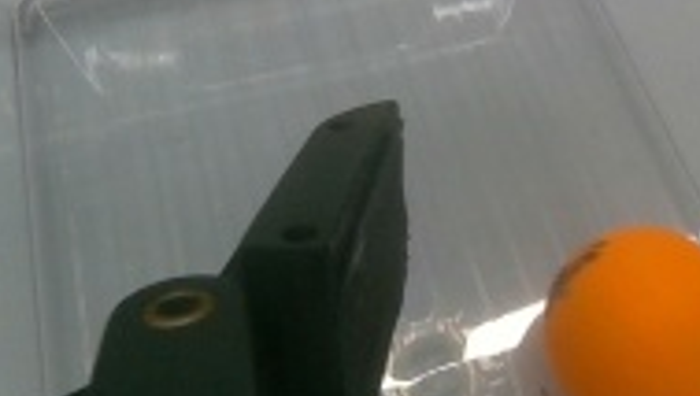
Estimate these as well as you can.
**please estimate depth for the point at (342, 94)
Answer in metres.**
About 0.211 metres.

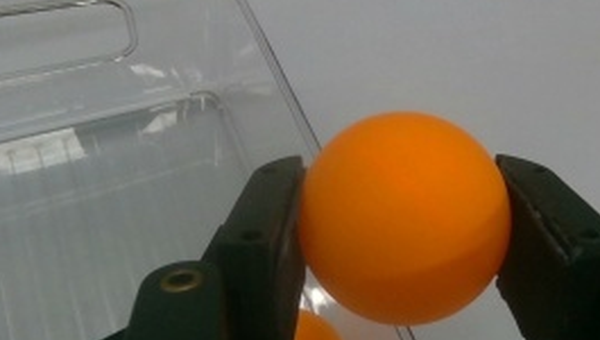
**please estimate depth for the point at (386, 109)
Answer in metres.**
About 0.259 metres.

